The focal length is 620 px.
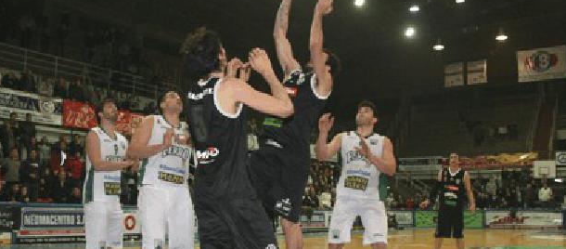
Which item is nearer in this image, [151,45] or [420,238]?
[420,238]

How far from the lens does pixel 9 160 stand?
52.2ft

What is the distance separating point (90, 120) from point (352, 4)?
1265cm

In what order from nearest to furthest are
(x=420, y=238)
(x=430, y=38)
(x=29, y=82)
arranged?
(x=29, y=82) → (x=420, y=238) → (x=430, y=38)

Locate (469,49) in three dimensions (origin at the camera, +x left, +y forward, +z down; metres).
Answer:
(-10.71, 37.12, -4.30)

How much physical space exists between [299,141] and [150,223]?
1756 mm

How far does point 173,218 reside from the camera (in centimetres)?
596

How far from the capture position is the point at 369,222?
21.8ft

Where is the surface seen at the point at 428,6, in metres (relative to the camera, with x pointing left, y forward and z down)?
(-6.62, 29.33, -5.37)

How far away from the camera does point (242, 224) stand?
4.31 metres

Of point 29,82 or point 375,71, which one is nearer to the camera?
point 29,82

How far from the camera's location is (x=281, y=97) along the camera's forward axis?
4379 millimetres

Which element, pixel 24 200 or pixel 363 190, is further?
pixel 24 200

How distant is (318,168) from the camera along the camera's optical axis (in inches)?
1130

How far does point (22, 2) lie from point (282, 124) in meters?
19.9

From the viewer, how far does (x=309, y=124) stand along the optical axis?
6.55m

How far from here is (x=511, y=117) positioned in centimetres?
3665

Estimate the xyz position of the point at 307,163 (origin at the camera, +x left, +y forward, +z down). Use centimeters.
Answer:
(-25, 651, 40)

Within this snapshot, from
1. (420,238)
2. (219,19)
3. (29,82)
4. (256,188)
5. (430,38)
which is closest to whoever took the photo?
(256,188)

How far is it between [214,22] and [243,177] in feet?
77.3

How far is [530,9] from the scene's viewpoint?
31701 millimetres

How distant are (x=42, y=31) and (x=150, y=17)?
6212mm

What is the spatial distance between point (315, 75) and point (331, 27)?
937 inches
